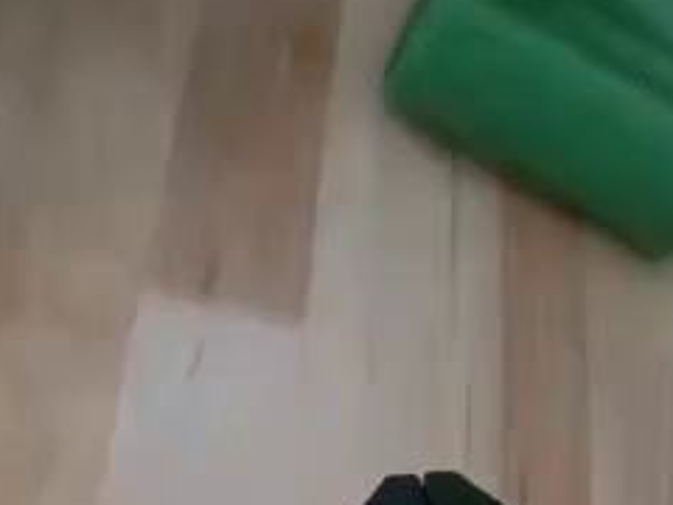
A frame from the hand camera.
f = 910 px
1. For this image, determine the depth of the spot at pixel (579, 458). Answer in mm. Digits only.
254
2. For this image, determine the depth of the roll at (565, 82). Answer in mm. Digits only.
278
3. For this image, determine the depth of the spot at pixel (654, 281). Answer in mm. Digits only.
295
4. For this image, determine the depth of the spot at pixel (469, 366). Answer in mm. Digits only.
257
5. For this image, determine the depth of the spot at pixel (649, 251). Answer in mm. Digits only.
293
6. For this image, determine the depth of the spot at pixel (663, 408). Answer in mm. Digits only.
271
